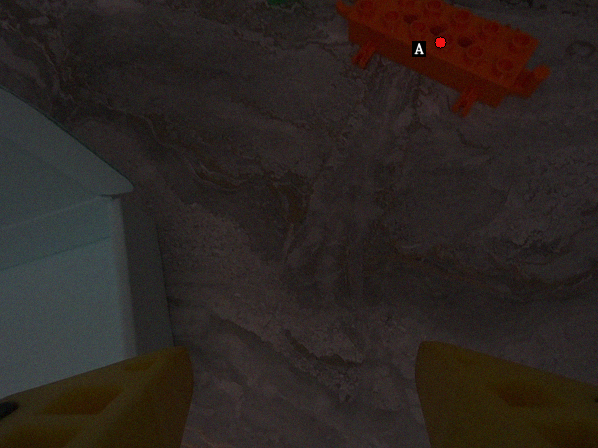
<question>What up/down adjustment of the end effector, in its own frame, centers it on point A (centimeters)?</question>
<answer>Up: 7.7 centimeters.</answer>
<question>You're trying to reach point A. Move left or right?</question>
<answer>Right.</answer>
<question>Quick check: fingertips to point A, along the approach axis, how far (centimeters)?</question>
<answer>13.9 centimeters.</answer>
